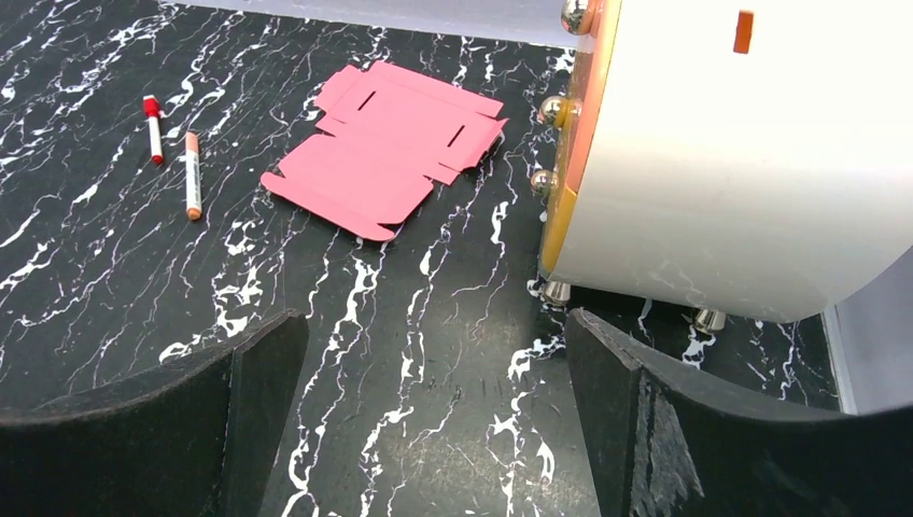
How far to go forward till I'm level with the white marker at 195,201? Roughly is fine.
=> 27 cm
Is the white marker at 195,201 left or right of the gripper, and by how much? Roughly is fine.
=> Left: 25 cm
